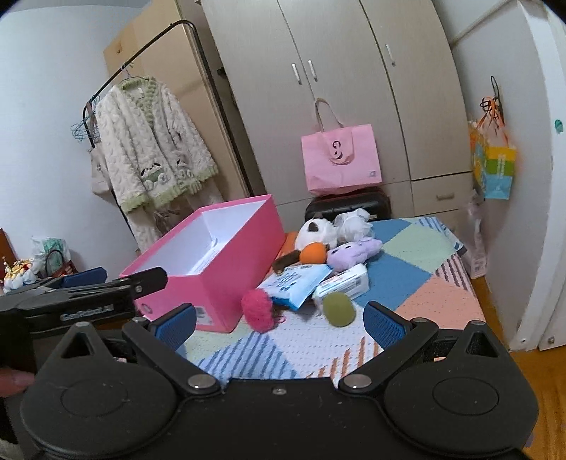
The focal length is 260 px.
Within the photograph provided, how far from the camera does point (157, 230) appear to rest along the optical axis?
1.166 meters

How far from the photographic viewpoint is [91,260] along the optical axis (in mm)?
1331

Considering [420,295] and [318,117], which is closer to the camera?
[420,295]

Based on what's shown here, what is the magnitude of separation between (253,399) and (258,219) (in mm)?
445

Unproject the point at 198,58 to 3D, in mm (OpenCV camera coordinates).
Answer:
(-436, -1029, 1120)

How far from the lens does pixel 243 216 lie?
600mm

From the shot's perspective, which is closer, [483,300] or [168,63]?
[483,300]

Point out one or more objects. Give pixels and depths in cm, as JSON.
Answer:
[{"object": "green ball", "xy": [339, 309], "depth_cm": 31.8}]

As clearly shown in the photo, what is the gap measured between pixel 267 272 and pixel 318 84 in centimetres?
92.9

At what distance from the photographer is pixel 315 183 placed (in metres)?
1.085

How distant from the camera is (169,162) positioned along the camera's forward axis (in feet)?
3.770

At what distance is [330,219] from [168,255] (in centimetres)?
71.2

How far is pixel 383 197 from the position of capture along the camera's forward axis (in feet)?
3.312

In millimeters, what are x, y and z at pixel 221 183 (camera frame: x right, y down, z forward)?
(-330, -369, 1475)

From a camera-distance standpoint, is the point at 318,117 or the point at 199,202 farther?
the point at 199,202

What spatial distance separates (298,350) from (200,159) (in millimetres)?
1183

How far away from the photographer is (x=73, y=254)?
1.219 m

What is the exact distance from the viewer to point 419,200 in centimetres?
114.8
